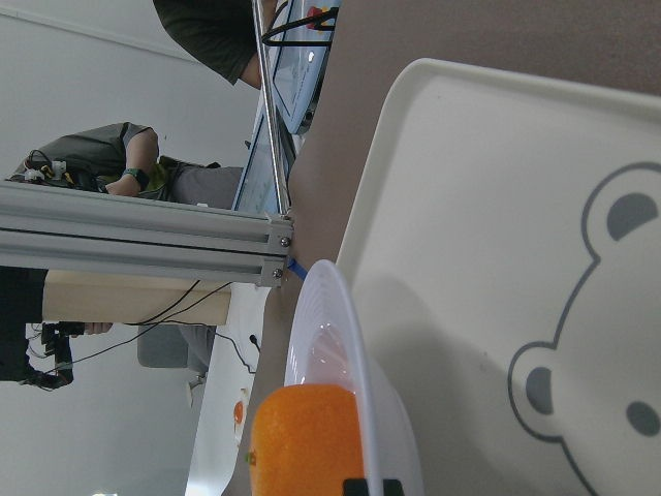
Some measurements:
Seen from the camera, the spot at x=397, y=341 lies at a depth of 27.1 cm.
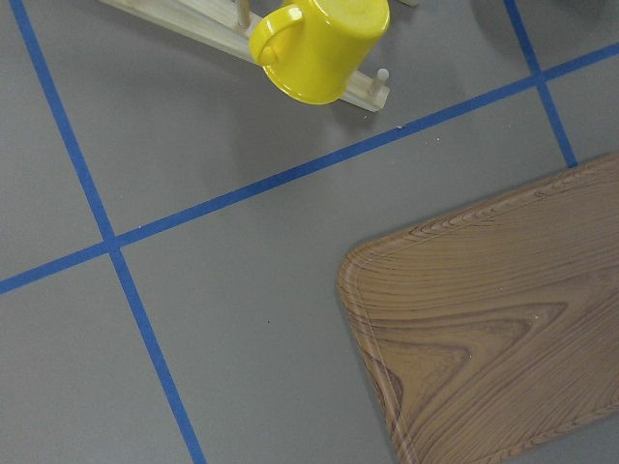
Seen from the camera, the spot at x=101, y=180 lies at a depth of 37.6 cm.
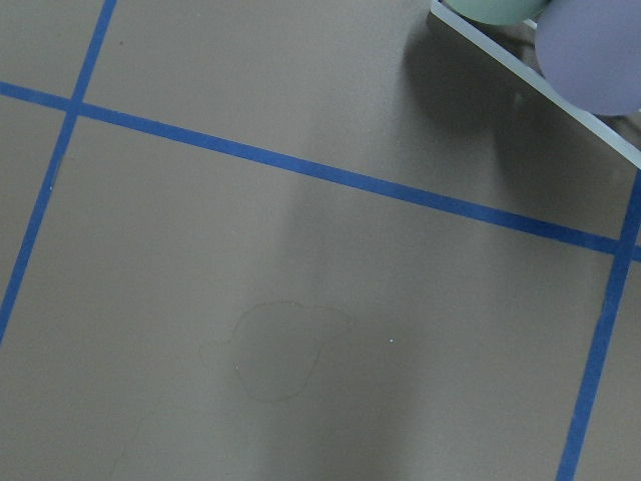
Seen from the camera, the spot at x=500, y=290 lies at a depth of 30.0 cm.
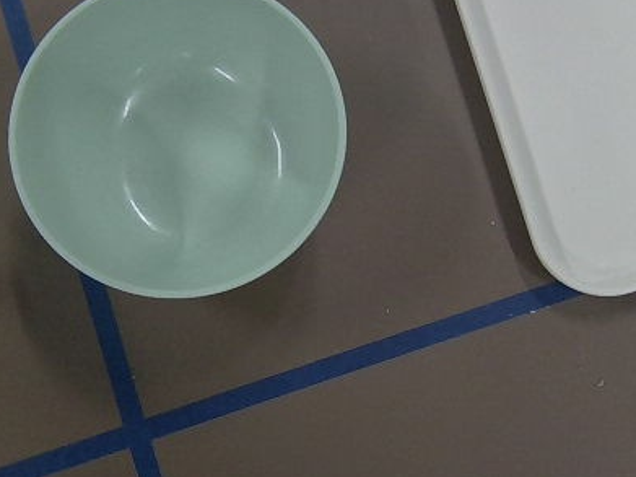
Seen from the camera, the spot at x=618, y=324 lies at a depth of 34.7 cm.
